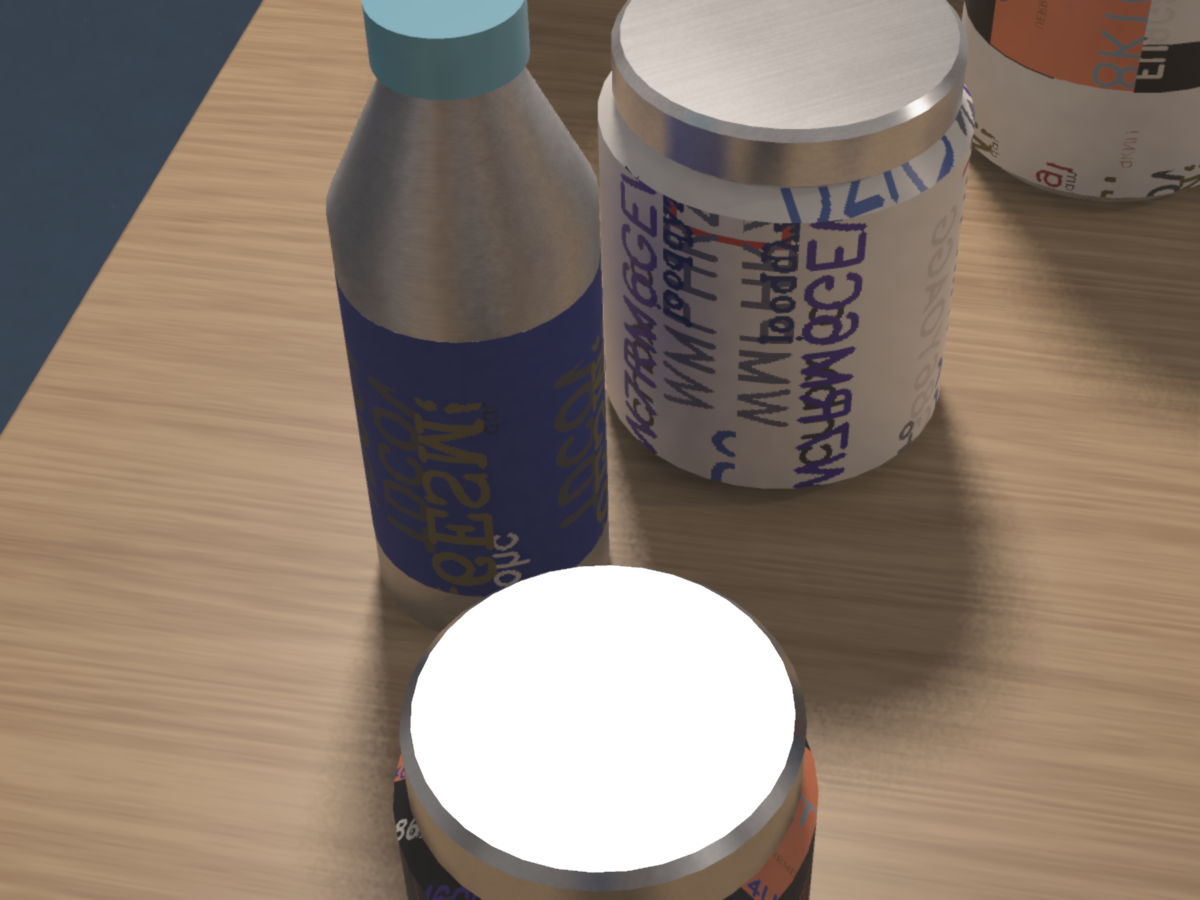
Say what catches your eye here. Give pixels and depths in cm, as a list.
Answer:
- bottle [470,310]: 37.4 cm

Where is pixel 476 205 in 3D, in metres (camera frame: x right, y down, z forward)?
(-0.023, -0.045, 0.364)

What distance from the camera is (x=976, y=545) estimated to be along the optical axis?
1.505ft

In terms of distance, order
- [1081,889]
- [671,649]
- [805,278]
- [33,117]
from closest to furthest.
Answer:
1. [671,649]
2. [1081,889]
3. [805,278]
4. [33,117]

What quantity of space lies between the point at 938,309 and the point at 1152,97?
0.114 m

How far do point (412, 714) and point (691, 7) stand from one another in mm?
197

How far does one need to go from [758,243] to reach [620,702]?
5.58 inches

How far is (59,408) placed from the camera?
50.0 cm

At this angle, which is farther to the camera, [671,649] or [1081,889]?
[1081,889]

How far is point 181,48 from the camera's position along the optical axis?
2.150m

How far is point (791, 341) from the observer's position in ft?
1.419

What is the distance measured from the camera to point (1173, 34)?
1.658 feet

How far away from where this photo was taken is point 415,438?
15.78 inches

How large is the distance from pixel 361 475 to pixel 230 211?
11.7 centimetres

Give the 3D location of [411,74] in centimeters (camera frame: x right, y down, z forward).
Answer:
(-3.4, -6.7, 35.2)

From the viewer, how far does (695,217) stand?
0.416 metres

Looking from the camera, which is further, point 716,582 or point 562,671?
point 716,582

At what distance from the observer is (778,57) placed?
41.8 cm
